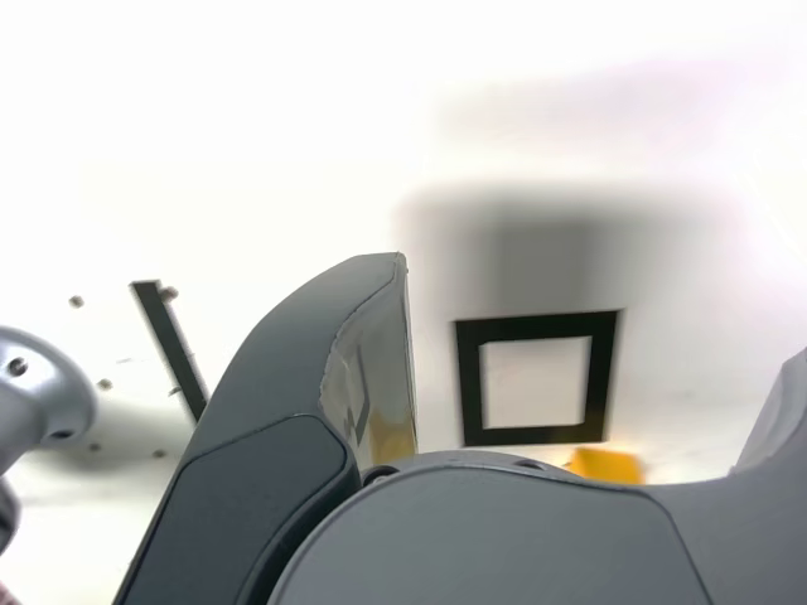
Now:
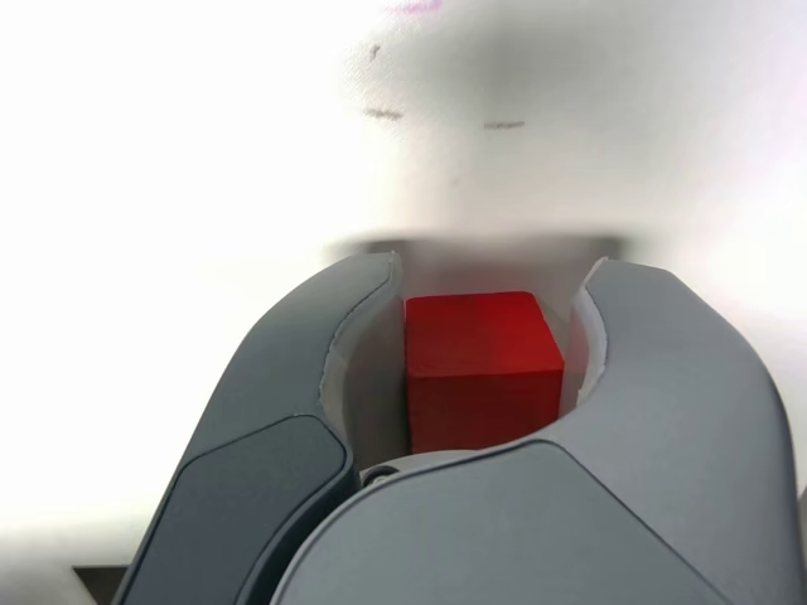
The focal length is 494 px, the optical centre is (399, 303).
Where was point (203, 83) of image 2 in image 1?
out of view
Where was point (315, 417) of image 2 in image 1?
on the gripper
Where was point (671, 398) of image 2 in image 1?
out of view
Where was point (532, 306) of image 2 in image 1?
out of view
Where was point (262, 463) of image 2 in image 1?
on the gripper
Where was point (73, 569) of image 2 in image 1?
[452, 324]
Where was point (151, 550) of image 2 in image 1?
on the gripper
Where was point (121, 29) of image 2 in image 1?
out of view
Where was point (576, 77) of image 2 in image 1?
out of view
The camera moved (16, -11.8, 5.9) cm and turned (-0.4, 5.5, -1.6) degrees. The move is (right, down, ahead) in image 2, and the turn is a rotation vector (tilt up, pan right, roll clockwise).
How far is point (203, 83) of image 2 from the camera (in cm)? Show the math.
In image 1: out of view, so can't triangulate
Depth ~ 12.4 cm
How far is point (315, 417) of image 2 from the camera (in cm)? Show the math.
In image 1: it moves with the camera, so can't triangulate
Depth ~ 7.5 cm
